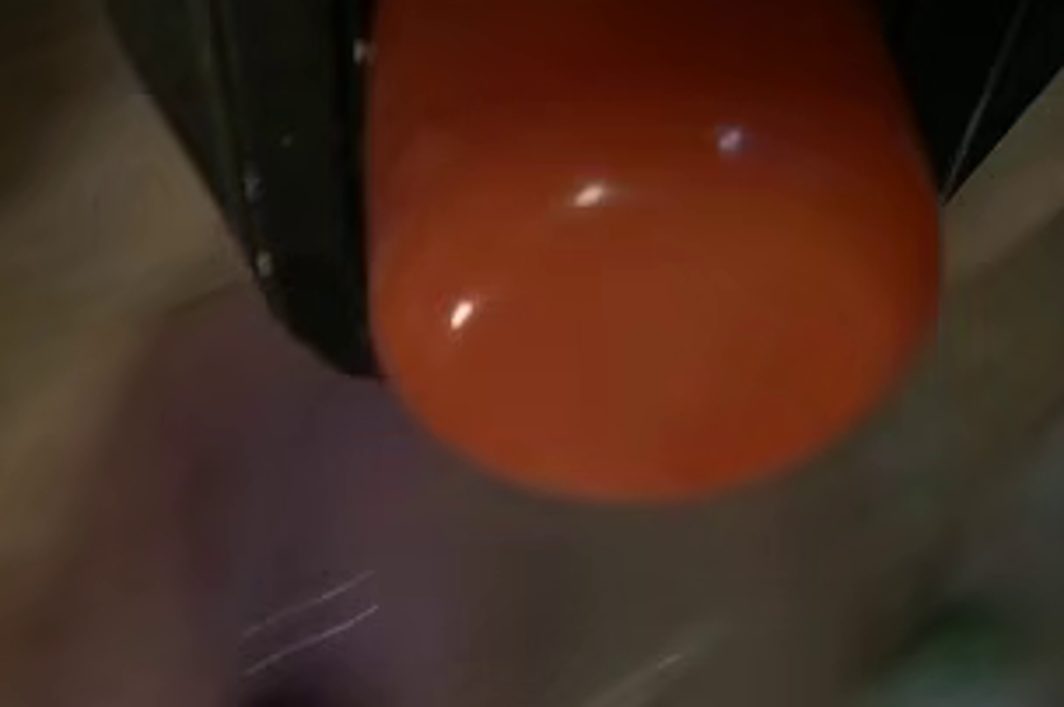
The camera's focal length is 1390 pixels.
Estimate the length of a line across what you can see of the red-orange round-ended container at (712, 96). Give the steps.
True size ≈ 2.6 cm
Endpoints: (370, 109), (902, 90)
Size in pixels = √((902 - 370)² + (109 - 90)²) = 532 px
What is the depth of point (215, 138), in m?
0.073
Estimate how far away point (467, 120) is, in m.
0.064
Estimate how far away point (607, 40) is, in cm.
6.3
